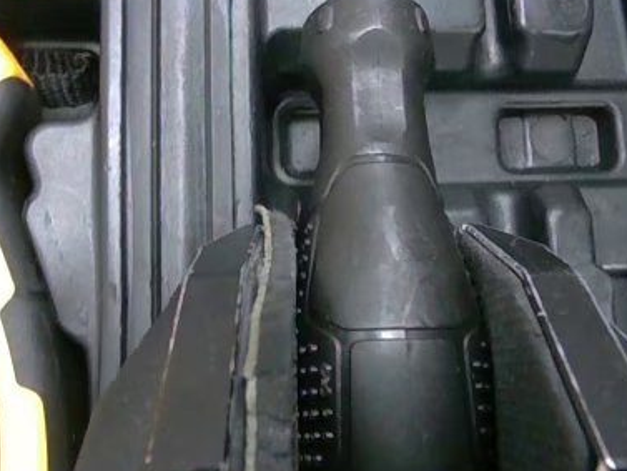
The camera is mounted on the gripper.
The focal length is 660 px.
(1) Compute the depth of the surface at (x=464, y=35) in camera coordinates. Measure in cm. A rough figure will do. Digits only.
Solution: 12
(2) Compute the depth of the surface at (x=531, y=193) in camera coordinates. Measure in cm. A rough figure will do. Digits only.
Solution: 12
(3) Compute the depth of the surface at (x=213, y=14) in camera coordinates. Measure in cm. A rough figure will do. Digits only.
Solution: 11
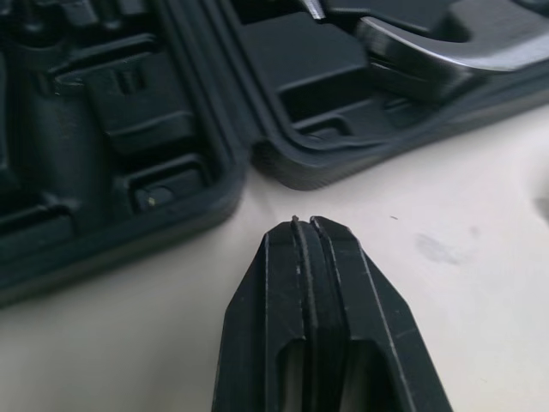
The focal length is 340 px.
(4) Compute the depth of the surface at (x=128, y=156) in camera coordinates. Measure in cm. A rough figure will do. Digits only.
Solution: 11
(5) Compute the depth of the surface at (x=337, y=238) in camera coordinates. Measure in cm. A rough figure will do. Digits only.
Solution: 8
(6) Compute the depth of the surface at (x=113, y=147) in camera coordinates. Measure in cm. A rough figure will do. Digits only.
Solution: 11
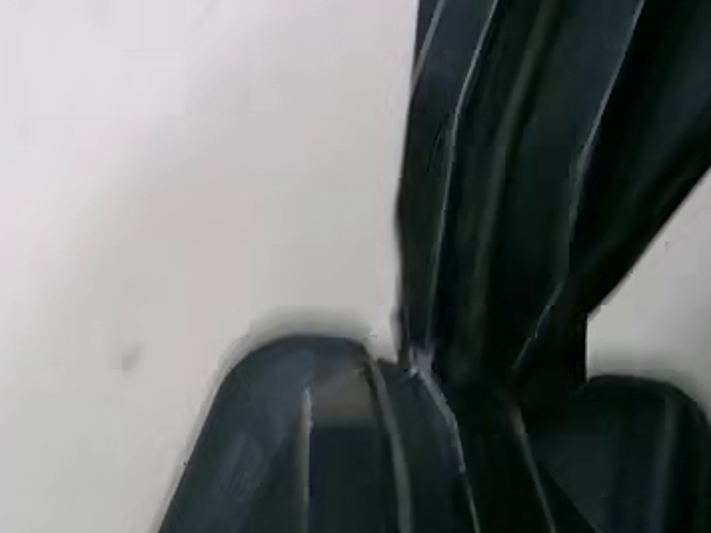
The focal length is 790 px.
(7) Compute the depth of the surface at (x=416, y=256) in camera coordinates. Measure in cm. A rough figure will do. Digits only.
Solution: 8
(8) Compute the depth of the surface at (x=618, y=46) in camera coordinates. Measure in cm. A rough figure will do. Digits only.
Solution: 7
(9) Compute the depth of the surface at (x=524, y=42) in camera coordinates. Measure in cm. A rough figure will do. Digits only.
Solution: 7
